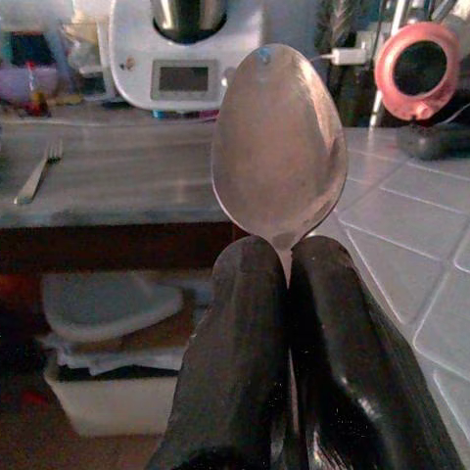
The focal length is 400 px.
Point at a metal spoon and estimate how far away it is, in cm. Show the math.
Pixel: (278, 142)
Opposite edges: (233, 221), (320, 82)
Size in pixels = sqrt((320 - 233)**2 + (221 - 82)**2) = 164 px
Actual size ~ 5.0 cm
Depth = focal length * actual size / size in pixels = 400 * 5.0 / 164 = 12.2 cm
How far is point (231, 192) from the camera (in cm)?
12.5
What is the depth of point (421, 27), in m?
0.56
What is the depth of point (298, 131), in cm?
11.9
